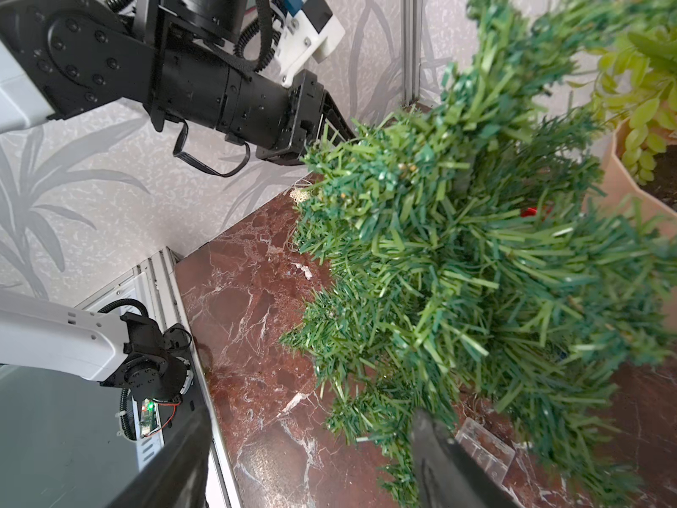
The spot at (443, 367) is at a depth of 12 cm.
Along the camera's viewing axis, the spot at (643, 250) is 14 cm out.
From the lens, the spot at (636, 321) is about 14 cm away.
